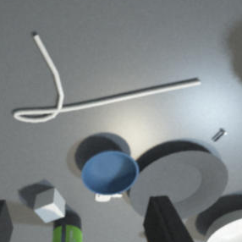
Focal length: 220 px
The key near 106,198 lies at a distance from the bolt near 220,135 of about 7.9 inches.
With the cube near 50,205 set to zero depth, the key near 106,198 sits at 2.3 inches.
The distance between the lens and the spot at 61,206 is 13.2 inches.
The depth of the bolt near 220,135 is 13.8 inches.
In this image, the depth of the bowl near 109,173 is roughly 13.6 inches.
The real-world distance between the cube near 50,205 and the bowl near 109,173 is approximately 4.2 inches.
